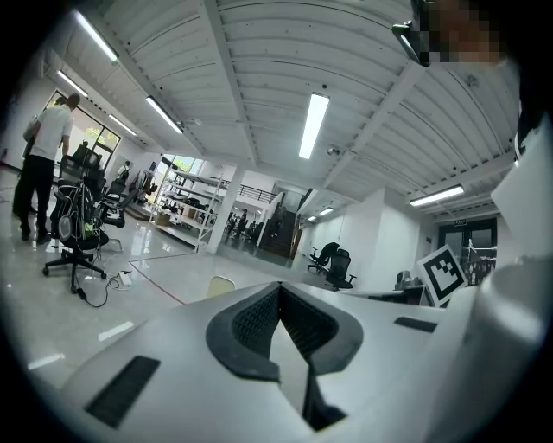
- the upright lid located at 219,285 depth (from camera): 786 mm
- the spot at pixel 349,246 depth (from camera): 3390 mm
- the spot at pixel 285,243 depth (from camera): 5000 mm
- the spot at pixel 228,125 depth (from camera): 2305 mm
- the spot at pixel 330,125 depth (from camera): 1693 mm
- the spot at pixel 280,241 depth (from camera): 5005 mm
